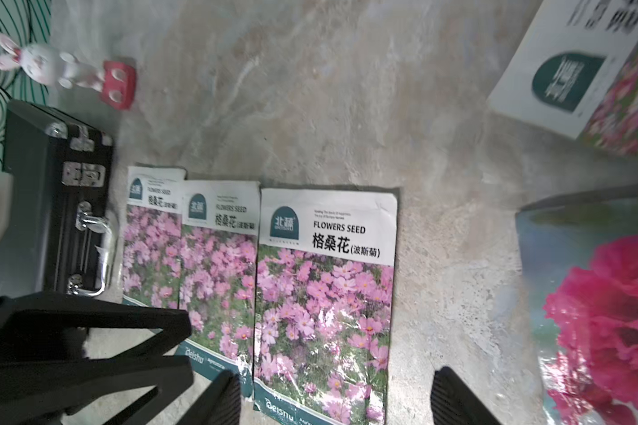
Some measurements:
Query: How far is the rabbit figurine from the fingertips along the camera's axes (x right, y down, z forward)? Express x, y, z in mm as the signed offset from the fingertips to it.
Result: [-309, -201, 238]
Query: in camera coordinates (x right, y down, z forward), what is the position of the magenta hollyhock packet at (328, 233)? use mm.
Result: [0, 13, 213]
